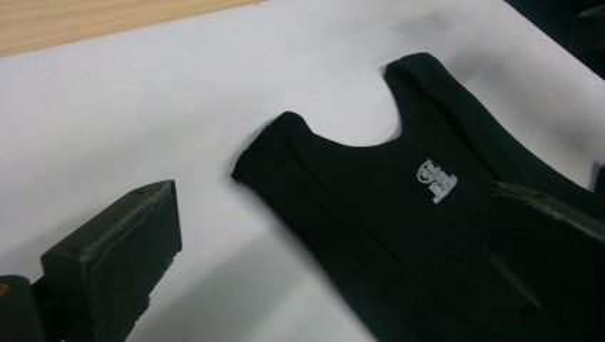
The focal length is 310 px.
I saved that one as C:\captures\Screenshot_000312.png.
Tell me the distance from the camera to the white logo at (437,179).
200 mm
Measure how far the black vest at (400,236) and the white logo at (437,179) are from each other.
56 mm
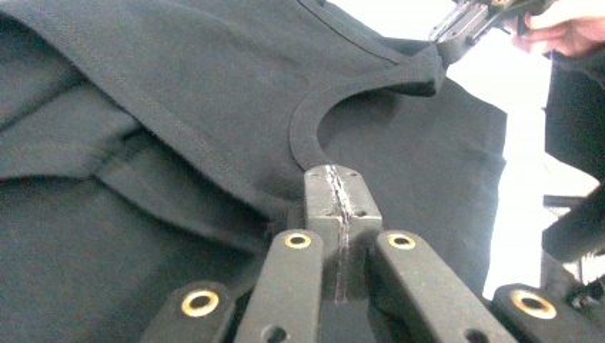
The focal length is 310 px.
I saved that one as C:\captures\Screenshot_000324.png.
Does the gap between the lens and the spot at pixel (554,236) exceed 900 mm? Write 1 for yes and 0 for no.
0
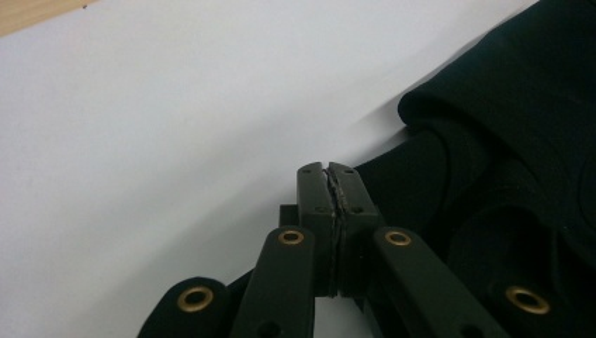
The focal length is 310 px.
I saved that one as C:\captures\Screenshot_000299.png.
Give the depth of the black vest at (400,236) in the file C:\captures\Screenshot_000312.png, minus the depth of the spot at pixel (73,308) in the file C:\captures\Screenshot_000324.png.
42 mm
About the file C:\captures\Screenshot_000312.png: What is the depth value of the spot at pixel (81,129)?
140 mm
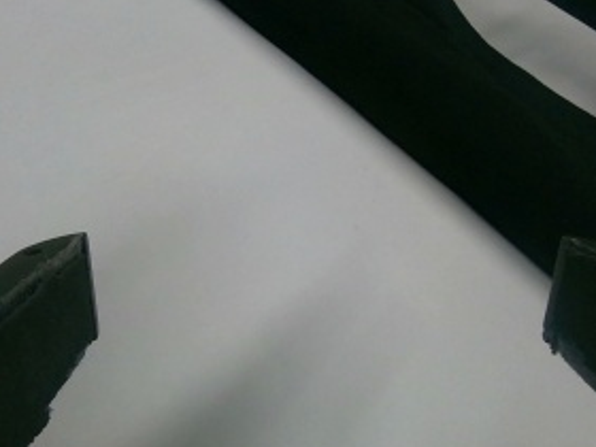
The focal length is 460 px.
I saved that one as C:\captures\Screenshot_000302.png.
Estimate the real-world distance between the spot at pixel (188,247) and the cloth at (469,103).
173 mm
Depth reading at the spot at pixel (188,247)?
188 mm
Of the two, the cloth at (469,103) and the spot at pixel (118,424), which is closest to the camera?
The spot at pixel (118,424)
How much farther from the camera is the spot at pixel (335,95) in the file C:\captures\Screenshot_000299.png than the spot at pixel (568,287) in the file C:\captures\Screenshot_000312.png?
137 mm
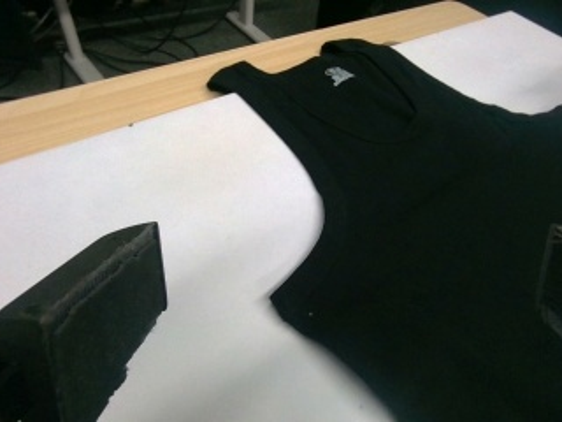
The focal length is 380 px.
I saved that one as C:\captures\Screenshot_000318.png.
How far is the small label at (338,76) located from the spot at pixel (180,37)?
1519 mm
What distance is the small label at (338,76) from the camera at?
366 mm
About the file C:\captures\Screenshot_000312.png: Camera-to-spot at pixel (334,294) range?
142 mm
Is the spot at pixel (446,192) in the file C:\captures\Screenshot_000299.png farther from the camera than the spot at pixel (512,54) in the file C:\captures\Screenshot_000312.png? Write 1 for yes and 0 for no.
0
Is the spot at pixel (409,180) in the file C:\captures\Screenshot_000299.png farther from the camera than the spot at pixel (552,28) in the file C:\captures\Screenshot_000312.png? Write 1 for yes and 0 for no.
0
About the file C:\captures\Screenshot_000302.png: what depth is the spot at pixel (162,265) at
179 mm
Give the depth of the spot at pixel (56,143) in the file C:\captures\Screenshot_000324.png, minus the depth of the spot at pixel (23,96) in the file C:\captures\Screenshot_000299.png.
-58 mm
